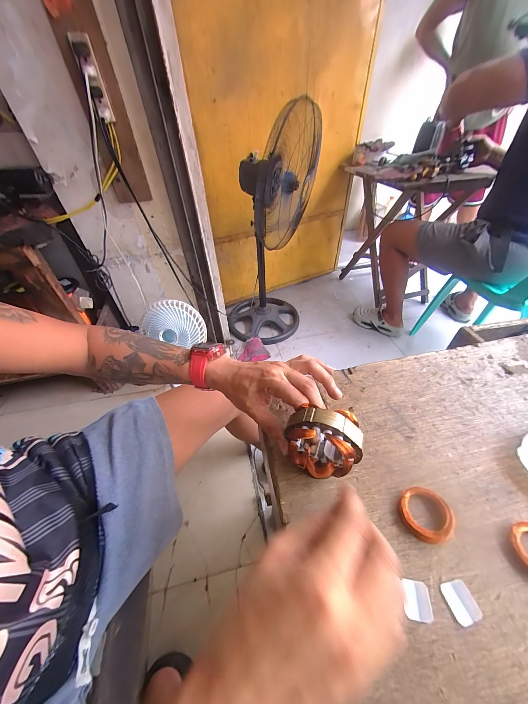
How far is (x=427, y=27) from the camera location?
1.176 meters

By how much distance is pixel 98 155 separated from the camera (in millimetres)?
665

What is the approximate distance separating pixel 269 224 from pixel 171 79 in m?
0.770

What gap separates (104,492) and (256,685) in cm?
33.1

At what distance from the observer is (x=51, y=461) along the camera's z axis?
1.235ft

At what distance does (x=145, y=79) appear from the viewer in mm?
642

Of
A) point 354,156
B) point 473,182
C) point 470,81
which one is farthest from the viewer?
point 354,156

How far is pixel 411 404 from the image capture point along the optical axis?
33.1cm

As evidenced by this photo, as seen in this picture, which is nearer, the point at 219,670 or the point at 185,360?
the point at 219,670

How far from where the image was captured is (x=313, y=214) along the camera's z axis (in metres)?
1.531

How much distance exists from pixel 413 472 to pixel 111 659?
465 millimetres

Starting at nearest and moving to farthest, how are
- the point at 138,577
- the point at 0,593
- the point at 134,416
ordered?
1. the point at 0,593
2. the point at 138,577
3. the point at 134,416

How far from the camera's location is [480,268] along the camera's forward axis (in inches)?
36.39

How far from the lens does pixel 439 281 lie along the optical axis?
1438 mm

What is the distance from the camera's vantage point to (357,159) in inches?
51.63

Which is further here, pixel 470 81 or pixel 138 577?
pixel 470 81

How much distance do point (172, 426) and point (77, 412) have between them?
0.739 m

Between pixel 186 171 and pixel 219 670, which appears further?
pixel 186 171

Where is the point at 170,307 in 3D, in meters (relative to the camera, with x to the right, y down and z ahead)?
(-0.308, -0.146, 0.818)

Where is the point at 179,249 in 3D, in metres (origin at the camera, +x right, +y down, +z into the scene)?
(-0.301, -0.365, 0.883)

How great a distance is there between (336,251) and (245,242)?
67.5 cm

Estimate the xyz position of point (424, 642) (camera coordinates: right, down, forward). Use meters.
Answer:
(0.121, 0.220, 0.188)

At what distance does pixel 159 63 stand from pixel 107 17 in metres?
0.144
